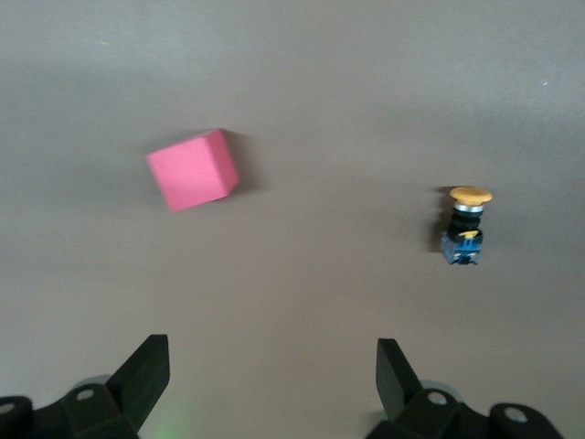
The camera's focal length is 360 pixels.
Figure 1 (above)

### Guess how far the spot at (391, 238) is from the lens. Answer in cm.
40.9 cm

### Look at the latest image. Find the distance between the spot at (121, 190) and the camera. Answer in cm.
40.5 cm

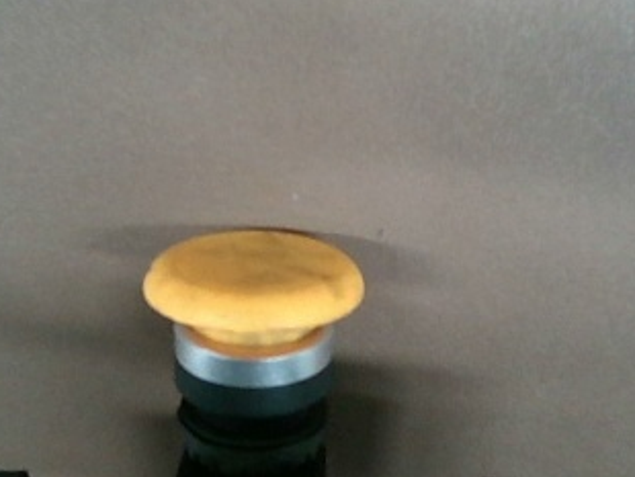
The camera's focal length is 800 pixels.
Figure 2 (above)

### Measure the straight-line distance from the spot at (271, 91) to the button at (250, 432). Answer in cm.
6.3 cm

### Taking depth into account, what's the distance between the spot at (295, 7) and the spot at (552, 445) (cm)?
10.8 cm

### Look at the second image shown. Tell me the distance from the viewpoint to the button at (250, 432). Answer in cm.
14.1 cm

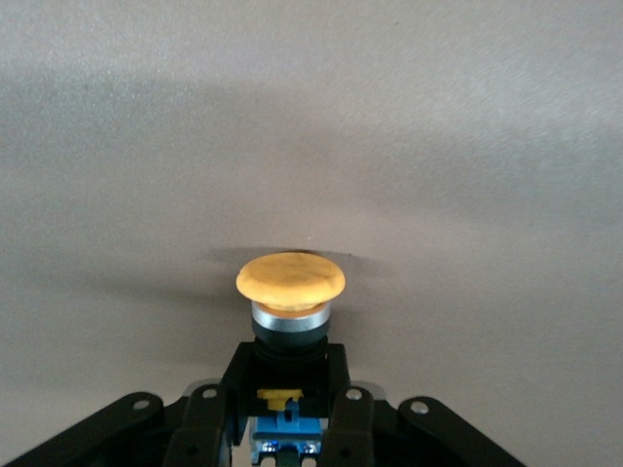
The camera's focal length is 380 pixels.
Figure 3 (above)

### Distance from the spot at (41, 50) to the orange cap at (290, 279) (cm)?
12.2 cm

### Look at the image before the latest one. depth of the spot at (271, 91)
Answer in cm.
15.1 cm

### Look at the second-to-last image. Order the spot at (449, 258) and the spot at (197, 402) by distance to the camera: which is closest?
the spot at (197, 402)

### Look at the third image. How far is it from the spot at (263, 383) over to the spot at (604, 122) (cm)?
15.7 cm

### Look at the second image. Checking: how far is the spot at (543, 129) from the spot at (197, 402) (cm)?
8.2 cm

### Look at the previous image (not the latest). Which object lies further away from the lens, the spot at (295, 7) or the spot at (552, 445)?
the spot at (552, 445)

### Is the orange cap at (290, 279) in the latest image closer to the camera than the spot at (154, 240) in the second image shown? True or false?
true

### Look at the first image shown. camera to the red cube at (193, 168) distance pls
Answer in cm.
32.9 cm

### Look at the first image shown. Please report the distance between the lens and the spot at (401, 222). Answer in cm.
40.1 cm

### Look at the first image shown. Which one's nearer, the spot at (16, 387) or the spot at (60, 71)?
the spot at (60, 71)

